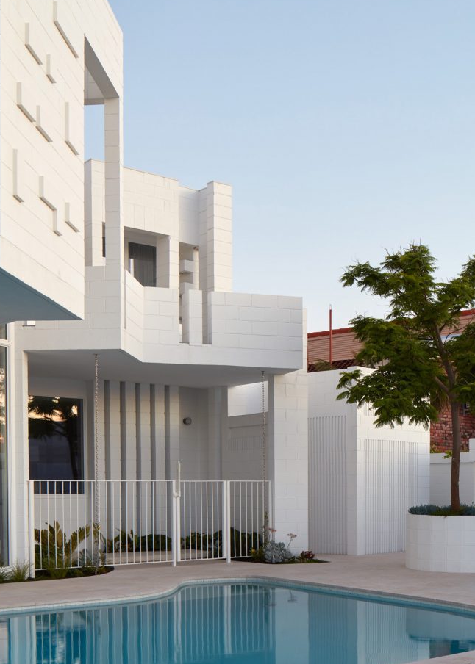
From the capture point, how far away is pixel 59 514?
18185 mm

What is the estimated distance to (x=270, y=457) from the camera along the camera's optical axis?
728 inches

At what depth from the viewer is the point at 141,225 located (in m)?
20.9

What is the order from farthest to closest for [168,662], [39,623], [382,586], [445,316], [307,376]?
[307,376]
[445,316]
[382,586]
[39,623]
[168,662]

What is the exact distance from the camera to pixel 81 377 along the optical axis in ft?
64.0

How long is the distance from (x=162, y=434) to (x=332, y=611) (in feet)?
29.6

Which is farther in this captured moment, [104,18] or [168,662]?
[104,18]

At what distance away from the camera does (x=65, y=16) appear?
12237mm

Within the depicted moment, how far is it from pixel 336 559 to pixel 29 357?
6.95 meters

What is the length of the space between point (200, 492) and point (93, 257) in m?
6.29

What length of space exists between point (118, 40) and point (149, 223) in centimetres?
617

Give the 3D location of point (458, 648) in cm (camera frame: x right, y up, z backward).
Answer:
(222, -318, -980)

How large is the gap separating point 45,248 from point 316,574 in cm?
737

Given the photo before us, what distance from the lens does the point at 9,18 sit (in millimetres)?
9975

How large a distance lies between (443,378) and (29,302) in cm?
799

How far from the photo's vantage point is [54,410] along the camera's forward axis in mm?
19466

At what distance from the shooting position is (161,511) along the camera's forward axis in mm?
20202

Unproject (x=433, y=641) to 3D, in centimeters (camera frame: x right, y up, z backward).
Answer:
(205, -324, -1020)

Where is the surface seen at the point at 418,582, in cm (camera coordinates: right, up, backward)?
(269, -371, -1441)

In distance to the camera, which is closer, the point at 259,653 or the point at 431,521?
the point at 259,653

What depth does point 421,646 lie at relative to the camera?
32.5ft

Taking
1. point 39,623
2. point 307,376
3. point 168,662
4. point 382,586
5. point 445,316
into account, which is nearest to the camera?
point 168,662
